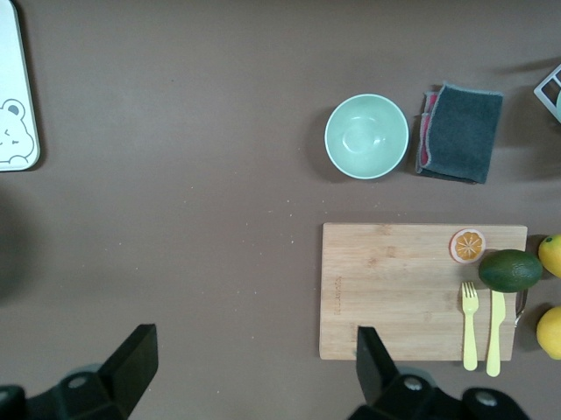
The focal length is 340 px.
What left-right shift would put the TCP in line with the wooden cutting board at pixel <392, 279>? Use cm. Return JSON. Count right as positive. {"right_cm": 19.4}
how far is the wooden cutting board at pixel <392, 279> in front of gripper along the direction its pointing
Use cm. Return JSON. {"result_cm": 38.2}
